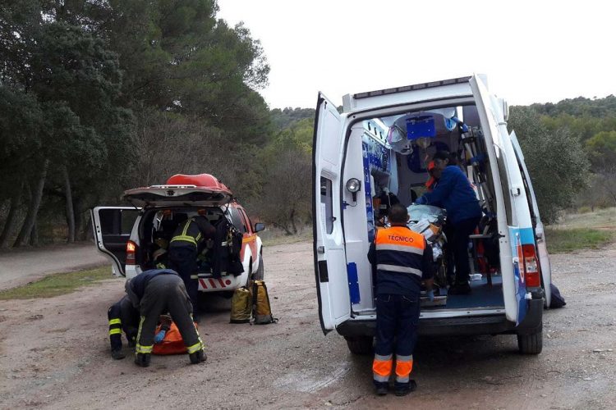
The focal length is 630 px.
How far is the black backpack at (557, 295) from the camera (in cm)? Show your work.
Edge pixels: (552, 282), (551, 308)
Actual span ≈ 35.3 cm
Span in the image = √((552 − 551)² + (308 − 282)²) = 26 px
Distance from the camera = focal length × actual span ÷ span in the image = 630 × 35.3 ÷ 26 = 855.3 cm
